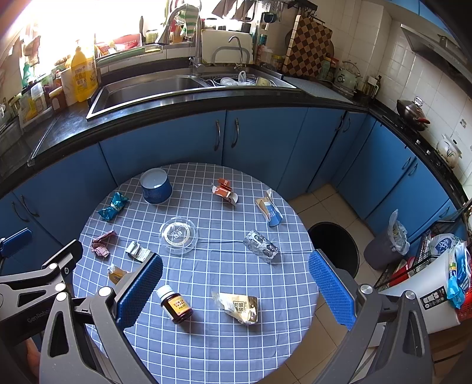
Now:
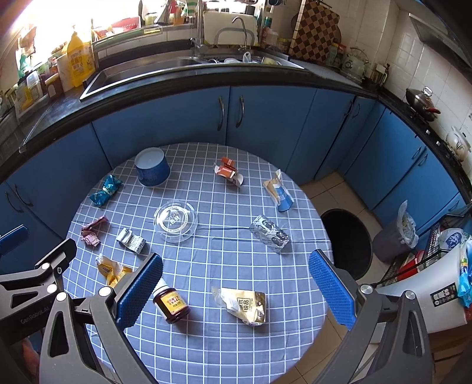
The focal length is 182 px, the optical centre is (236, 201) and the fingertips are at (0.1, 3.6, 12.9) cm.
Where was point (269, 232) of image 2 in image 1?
[260, 245]
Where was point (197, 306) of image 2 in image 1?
[199, 309]
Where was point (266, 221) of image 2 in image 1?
[258, 235]
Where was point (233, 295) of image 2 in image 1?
[229, 298]
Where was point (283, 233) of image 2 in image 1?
[272, 246]
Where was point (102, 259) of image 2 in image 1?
[114, 269]
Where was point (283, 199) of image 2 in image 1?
[273, 215]
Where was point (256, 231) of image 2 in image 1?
[249, 244]
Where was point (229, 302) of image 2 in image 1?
[226, 304]
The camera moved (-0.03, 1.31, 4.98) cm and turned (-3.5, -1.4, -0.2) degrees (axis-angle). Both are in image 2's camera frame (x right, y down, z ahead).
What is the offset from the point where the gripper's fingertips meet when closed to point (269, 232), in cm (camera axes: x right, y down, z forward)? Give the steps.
Match in image 1: (260, 245)
Lens distortion: small
Corrected for the turn = (260, 245) rotated by (3.5, 1.4, 0.2) degrees = (264, 234)
Shift in x = 264 - 269 = -5 px, too small to triangulate
Estimated depth ≈ 31.5 cm
Right of the camera ≈ 5.8 cm
Down from the camera ≈ 5.5 cm
Offset = (right, down, depth) - fingertips = (5.8, 5.5, 31.5) - (0.1, 3.6, 12.9) = (5.7, 1.9, 18.6) cm
Between the fingers? no
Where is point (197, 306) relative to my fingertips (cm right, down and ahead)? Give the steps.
Match in image 1: (199, 309)
Lens distortion: too large to triangulate
Estimated depth ≈ 24.8 cm
Right of the camera ≈ -6.2 cm
Down from the camera ≈ 16.7 cm
Offset = (right, down, depth) - fingertips = (-6.2, 16.7, 24.8) - (0.1, 3.6, 12.9) = (-6.3, 13.1, 11.9) cm
Between the fingers? no
